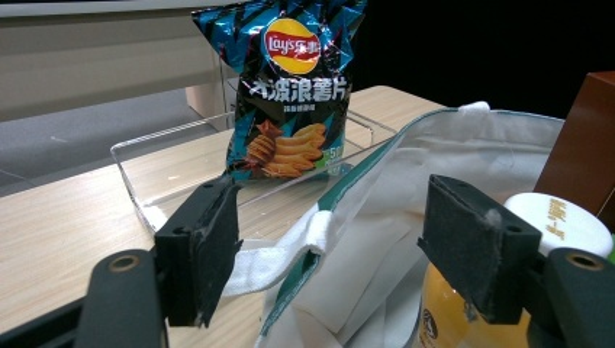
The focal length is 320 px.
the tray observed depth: 42.4 cm
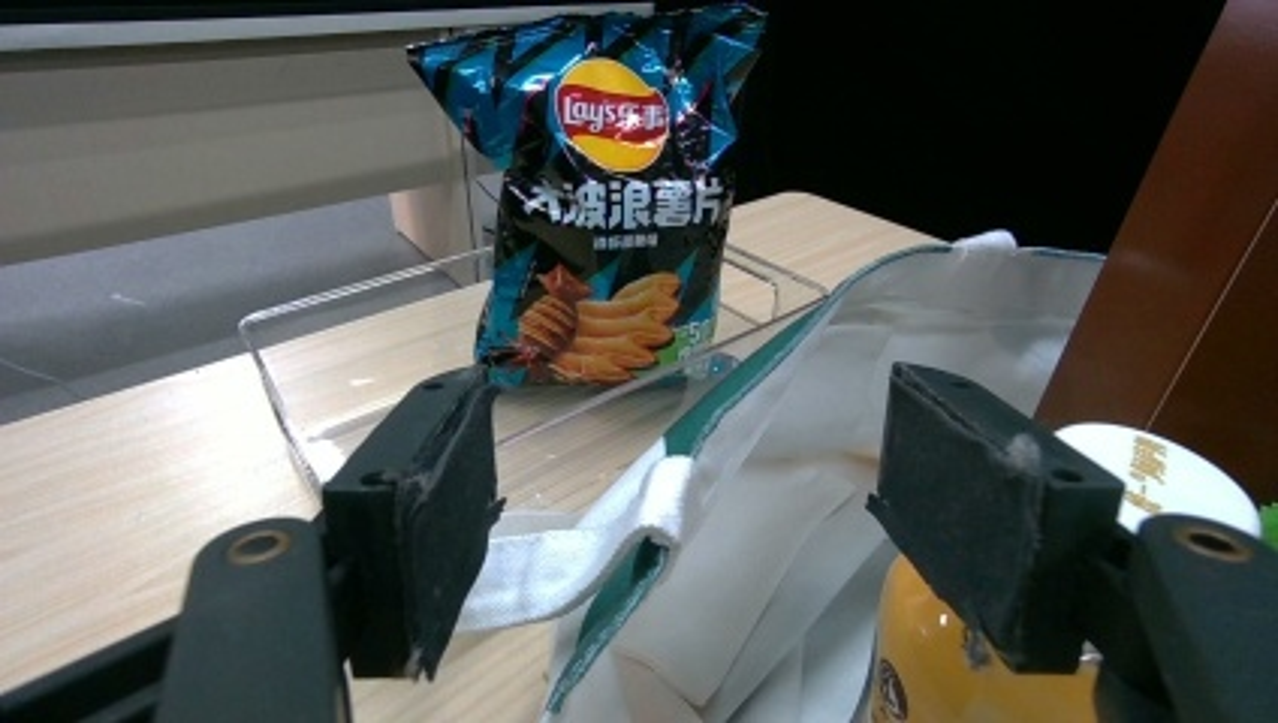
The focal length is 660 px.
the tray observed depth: 42.9 cm
